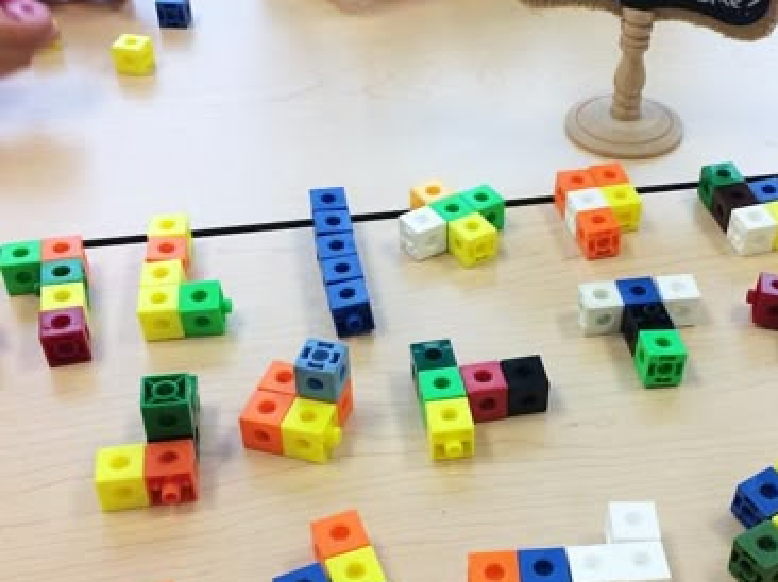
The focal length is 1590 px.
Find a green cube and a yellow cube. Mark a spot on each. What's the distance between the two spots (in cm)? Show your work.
Green cube: at (764, 559), depth ≈ 60.3 cm
Yellow cube: at (120, 478), depth ≈ 62.9 cm
Offset in the image plane ≈ 25.2 cm
Depth offset = 62.9 − 60.3 = 2.6 cm
Total distance = √(offset in the image plane² + depth offset²) = √(25.2² + 2.6²) = 25.3 cm
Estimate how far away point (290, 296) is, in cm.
74.5
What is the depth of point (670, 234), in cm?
79.3
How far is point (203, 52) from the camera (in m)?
0.940
